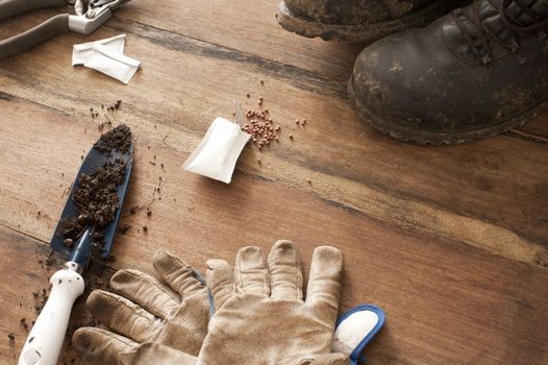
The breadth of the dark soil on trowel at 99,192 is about 1.8 inches.
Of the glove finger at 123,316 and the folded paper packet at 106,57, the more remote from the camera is the folded paper packet.
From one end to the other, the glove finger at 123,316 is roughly 2.9 inches.
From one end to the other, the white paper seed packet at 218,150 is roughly 3.1 inches.
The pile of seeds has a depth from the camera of 37.4 inches.
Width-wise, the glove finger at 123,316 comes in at 1.3 inches.
